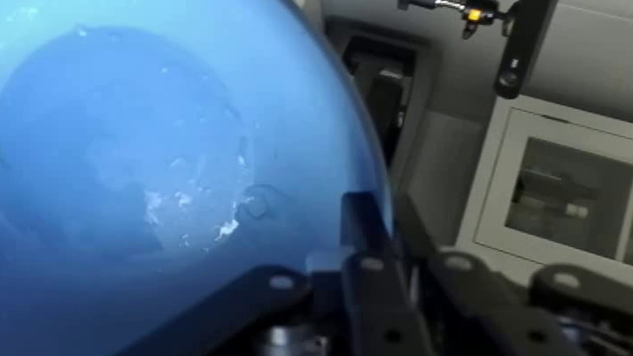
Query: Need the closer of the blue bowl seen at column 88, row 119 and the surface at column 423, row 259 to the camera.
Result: The surface at column 423, row 259
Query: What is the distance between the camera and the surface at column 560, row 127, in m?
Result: 2.229 meters
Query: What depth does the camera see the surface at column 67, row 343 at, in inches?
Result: 8.1 inches
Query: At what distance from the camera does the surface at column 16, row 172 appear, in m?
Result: 0.209 meters
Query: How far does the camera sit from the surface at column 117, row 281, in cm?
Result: 21.8 centimeters
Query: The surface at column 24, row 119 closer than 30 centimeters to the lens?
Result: Yes
